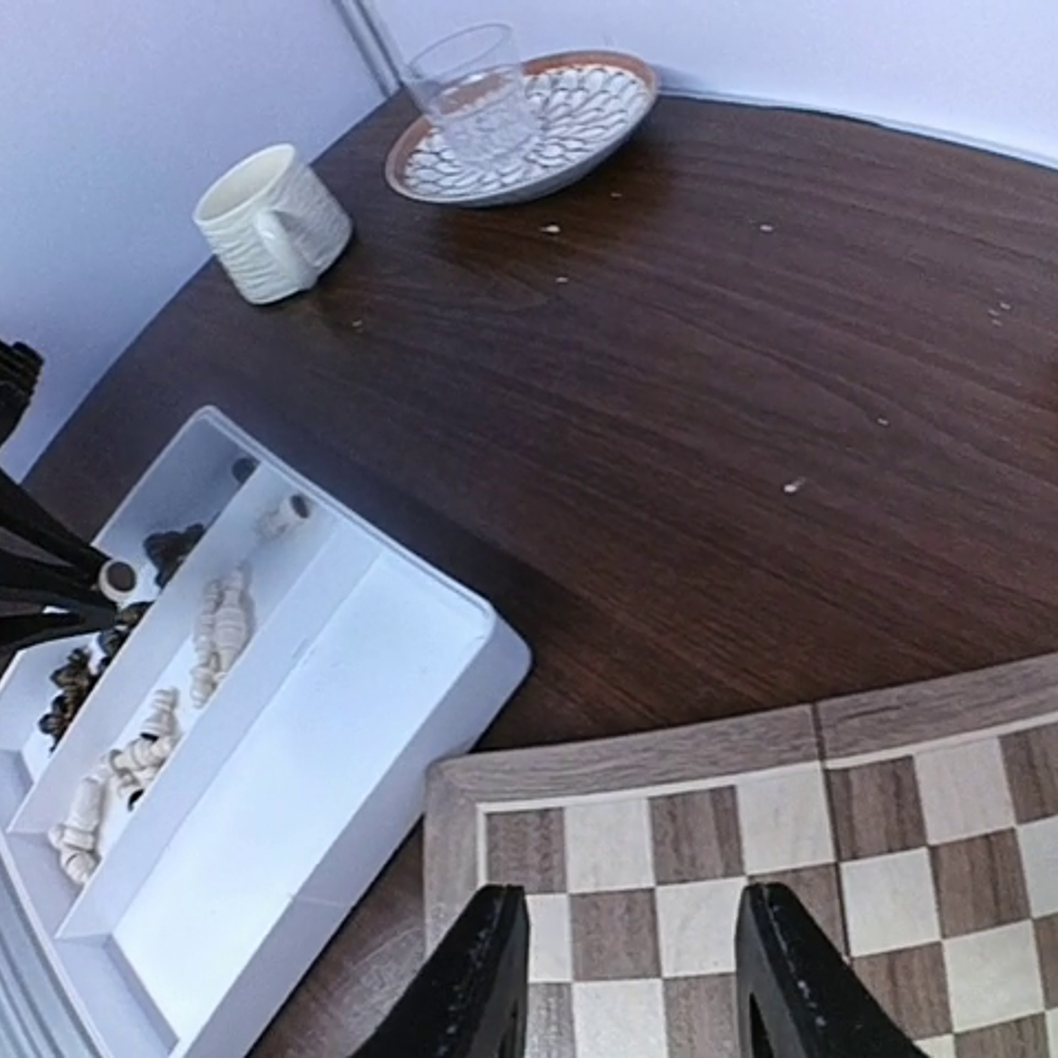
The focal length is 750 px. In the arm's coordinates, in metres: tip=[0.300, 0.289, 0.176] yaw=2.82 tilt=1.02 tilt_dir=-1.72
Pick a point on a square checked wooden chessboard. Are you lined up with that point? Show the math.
Square checked wooden chessboard: at (1001, 876)
Going straight down, the gripper lands at: (761, 939)
Error right in the image ≈ 0.079 m
Error up in the image ≈ 0.009 m
Image right, in the arm's axes = (cos(yaw), sin(yaw)) = (cos(2.82), sin(2.82)) = (-0.949, 0.316)
Image up, in the arm's axes = (-sin(yaw), cos(yaw)) = (-0.316, -0.949)
Move = error right × image right + error up × image up = 0.079 × (-0.949, 0.316) + 0.009 × (-0.316, -0.949) = (-0.078, 0.016) m
New position = tip + move = (0.300, 0.289) + (-0.078, 0.016) = (0.222, 0.305) m
Distance to move = √((-0.078)² + 0.016²) = 0.080 m
Lined up (within 0.02 m)? 0.080 ≥ 0.02, so no
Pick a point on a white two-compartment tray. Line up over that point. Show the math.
White two-compartment tray: at (375, 671)
Going straight down, the gripper lands at: (761, 939)
Error right in the image ≈ -0.159 m
Error up in the image ≈ 0.116 m
Image right, in the arm's axes = (cos(yaw), sin(yaw)) = (cos(2.82), sin(2.82)) = (-0.949, 0.316)
Image up, in the arm's axes = (-sin(yaw), cos(yaw)) = (-0.316, -0.949)
Move = error right × image right + error up × image up = -0.159 × (-0.949, 0.316) + 0.116 × (-0.316, -0.949) = (0.114, -0.160) m
New position = tip + move = (0.300, 0.289) + (0.114, -0.160) = (0.414, 0.129) m
Distance to move = √(0.114² + (-0.160)²) = 0.196 m
Lined up before the move (within 0.02 m)? 0.196 ≥ 0.02, so no
